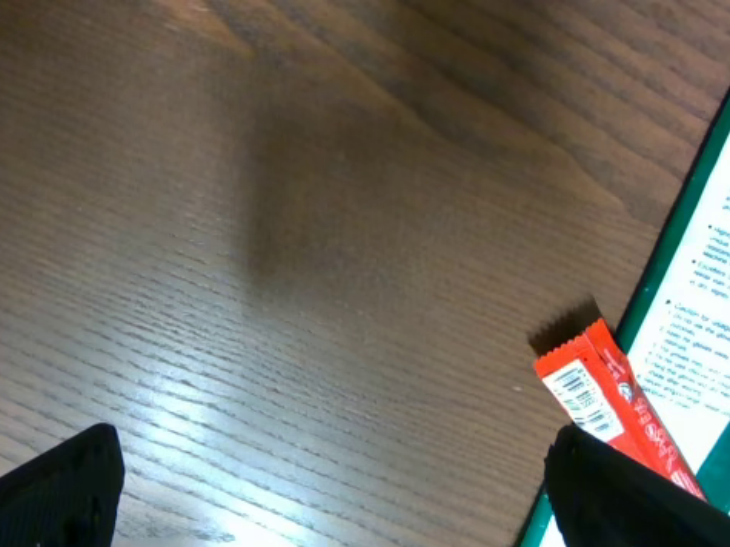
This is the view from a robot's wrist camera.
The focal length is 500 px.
Is the green packet at (718,332) located on the left relative to the gripper in this image?
A. No B. Yes
Answer: A
How much more must the gripper move forward for its fingers to be level with the green packet at (718,332)?
A. 95 millimeters B. 197 millimeters
Answer: A
